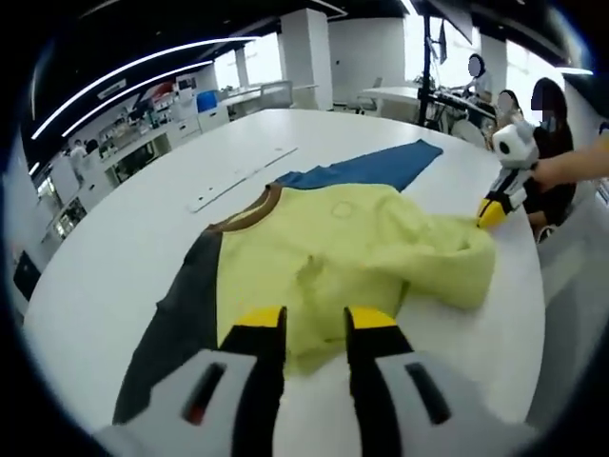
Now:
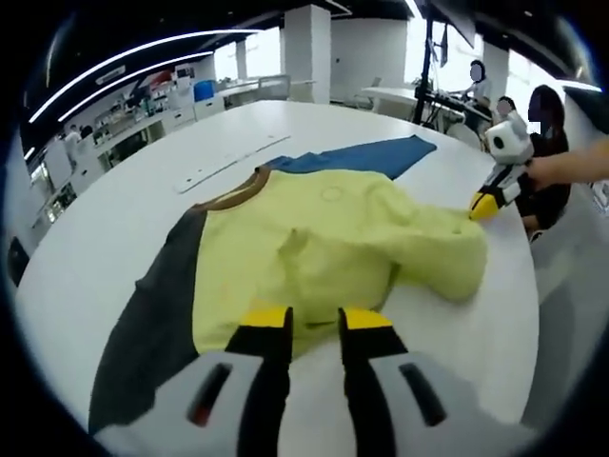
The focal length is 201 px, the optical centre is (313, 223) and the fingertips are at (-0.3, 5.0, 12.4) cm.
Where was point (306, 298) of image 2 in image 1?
[322, 316]
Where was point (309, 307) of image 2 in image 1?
[325, 323]
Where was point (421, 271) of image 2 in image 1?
[430, 285]
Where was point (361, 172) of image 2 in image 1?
[370, 185]
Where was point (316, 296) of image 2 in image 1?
[331, 314]
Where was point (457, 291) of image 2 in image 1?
[465, 302]
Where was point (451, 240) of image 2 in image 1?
[460, 256]
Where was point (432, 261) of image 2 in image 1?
[440, 275]
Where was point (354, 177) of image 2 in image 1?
[364, 191]
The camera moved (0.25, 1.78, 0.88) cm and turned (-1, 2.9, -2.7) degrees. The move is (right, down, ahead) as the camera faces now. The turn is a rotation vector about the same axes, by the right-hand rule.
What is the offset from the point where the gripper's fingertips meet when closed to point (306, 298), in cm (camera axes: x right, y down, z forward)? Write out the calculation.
Same point in image 1: (322, 316)
Lens distortion: too large to triangulate
Estimated depth ≈ 13.9 cm
Right of the camera ≈ -0.5 cm
Down from the camera ≈ 5.4 cm
From the fingertips = (right, down, depth) - fingertips = (-0.5, 5.4, 13.9) - (-0.3, 5.0, 12.4) = (-0.2, 0.4, 1.5) cm
If I closed now, would that point be between the fingertips? maybe
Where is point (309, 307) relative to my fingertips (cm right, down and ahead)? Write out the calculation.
Same point in image 1: (325, 323)
Lens distortion: too large to triangulate
Estimated depth ≈ 14.0 cm
Right of the camera ≈ -0.3 cm
Down from the camera ≈ 6.2 cm
From the fingertips = (right, down, depth) - fingertips = (-0.3, 6.2, 14.0) - (-0.3, 5.0, 12.4) = (0.0, 1.2, 1.6) cm
If I closed now, would that point be between the fingertips? no
